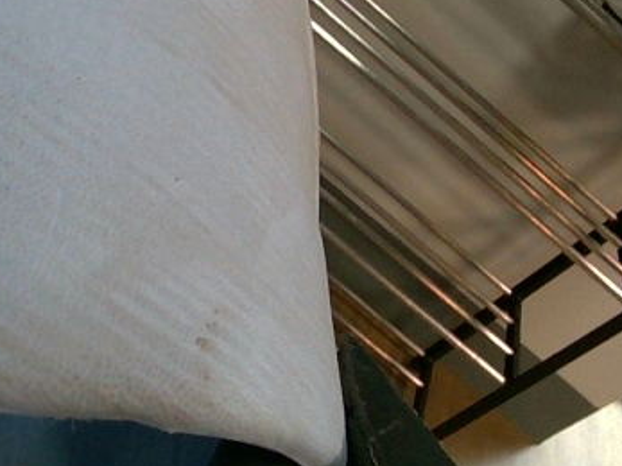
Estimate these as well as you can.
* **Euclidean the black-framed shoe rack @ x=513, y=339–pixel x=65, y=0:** 27.5 in
